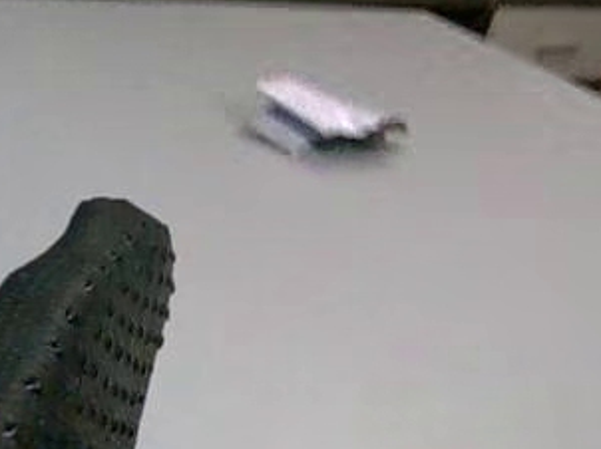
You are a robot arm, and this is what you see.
**Question:** what's the real distance the spot at pixel (x=50, y=414) to the spot at pixel (x=58, y=316)
(in millimeters)
**Answer:** 10

**Question:** Find out if the spot at pixel (x=68, y=263) is farther than 30mm from the camera
Reply YES or NO.
**Answer:** YES

**Question:** Would you say the spot at pixel (x=58, y=316) sits under 100mm away from the camera? Reply YES or NO.
**Answer:** YES

